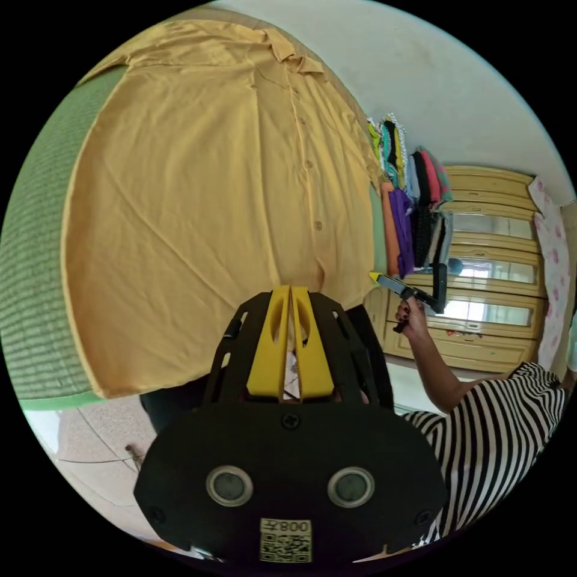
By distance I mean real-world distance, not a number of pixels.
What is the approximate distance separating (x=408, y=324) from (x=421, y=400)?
1.654 meters

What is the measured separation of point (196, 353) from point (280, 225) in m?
0.174

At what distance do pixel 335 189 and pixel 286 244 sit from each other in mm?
185

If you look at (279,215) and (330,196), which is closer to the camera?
(279,215)

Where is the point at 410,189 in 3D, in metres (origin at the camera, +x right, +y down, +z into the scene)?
(0.745, -0.661, 0.774)

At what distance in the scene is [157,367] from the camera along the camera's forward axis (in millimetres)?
119

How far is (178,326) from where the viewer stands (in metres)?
0.132

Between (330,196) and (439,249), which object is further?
(439,249)

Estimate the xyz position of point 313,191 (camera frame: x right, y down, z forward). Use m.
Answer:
(0.035, -0.166, 0.242)

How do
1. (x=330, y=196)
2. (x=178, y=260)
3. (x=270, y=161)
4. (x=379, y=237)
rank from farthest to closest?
(x=379, y=237)
(x=330, y=196)
(x=270, y=161)
(x=178, y=260)

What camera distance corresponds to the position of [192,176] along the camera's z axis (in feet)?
0.396

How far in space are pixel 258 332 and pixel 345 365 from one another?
0.047 metres

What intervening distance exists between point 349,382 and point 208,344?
0.458 ft

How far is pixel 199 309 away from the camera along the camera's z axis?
0.476ft

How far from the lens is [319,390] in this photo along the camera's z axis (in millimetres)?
62

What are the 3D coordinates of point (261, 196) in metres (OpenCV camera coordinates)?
(-0.035, -0.115, 0.177)

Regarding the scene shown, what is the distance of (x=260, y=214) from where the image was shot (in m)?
0.179

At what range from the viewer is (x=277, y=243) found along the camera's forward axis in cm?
20.1

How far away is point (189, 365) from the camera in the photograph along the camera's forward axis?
0.460 feet

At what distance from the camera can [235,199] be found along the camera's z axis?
15.6 cm

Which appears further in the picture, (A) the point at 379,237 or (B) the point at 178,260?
(A) the point at 379,237

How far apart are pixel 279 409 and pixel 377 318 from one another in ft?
5.438

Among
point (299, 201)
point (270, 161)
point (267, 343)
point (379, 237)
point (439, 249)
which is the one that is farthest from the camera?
point (439, 249)
